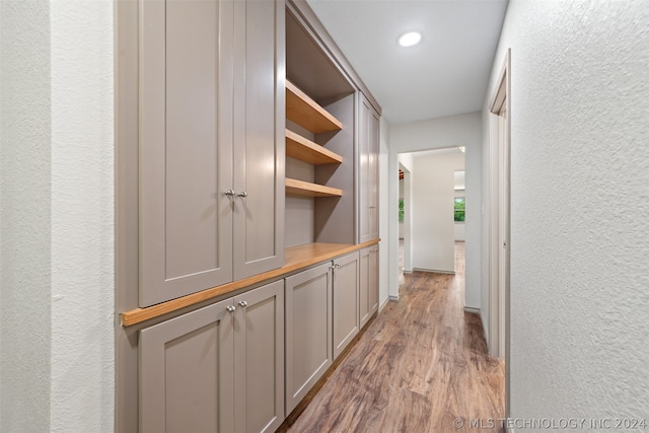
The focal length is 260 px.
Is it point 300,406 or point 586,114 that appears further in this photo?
point 300,406

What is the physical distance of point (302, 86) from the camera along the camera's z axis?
7.61 ft

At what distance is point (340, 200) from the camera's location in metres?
2.45

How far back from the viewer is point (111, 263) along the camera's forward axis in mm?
743

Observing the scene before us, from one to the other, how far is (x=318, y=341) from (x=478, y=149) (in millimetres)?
2927

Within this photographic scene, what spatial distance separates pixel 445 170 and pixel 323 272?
4.41 metres

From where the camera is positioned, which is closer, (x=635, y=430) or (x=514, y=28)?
(x=635, y=430)

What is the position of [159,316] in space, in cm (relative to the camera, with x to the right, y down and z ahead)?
(-52, 32, 84)

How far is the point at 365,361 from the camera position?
83.4 inches

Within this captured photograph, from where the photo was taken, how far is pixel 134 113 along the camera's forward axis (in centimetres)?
77

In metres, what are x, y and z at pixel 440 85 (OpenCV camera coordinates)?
(1.14, -1.28, 2.58)

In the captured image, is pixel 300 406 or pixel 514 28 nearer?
pixel 514 28

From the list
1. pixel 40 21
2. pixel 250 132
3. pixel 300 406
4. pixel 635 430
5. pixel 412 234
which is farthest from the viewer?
pixel 412 234

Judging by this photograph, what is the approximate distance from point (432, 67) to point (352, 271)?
189cm

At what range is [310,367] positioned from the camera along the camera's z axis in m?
1.67

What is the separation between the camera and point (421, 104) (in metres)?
3.05

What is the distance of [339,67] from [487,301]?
2.47 m

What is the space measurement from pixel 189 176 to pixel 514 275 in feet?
5.12

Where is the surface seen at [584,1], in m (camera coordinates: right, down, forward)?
(0.61, -0.51, 0.62)

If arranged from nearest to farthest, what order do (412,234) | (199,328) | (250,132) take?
(199,328)
(250,132)
(412,234)

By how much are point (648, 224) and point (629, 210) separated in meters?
0.05

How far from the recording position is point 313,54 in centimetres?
184

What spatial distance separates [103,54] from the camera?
2.42 feet
